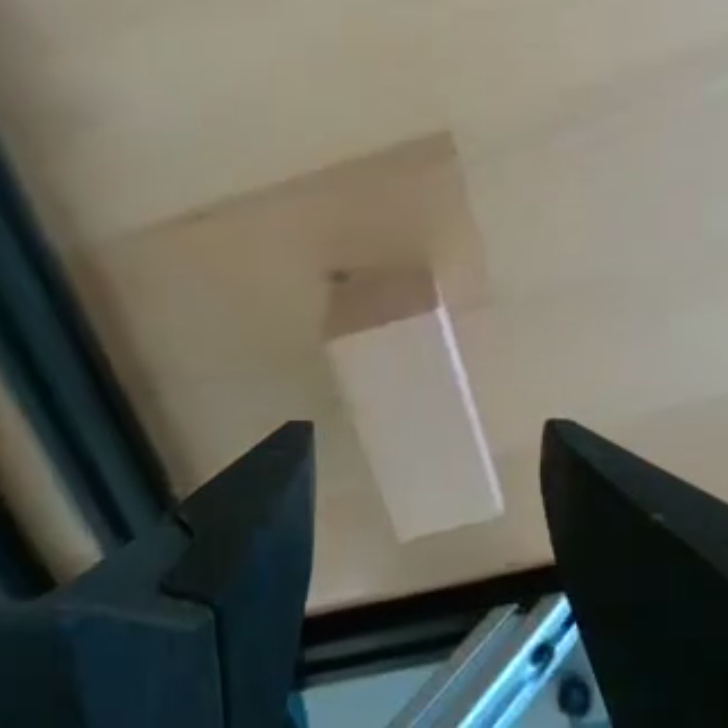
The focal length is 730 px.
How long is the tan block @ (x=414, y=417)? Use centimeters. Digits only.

7

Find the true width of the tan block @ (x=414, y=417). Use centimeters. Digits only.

3

